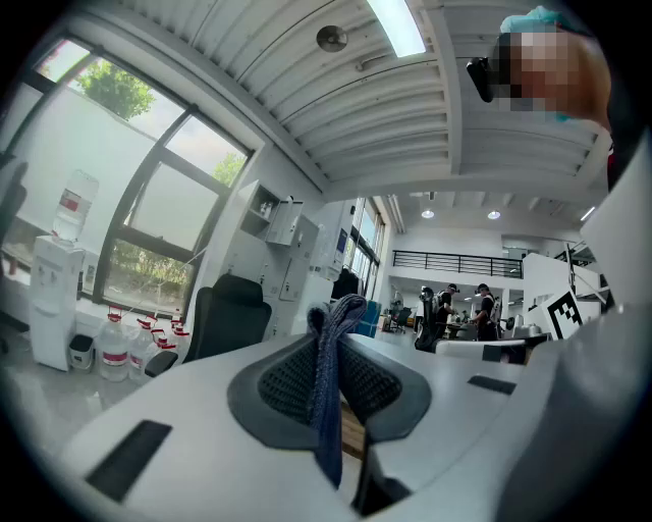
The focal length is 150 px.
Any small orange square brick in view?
no

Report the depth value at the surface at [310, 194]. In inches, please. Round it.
95 inches

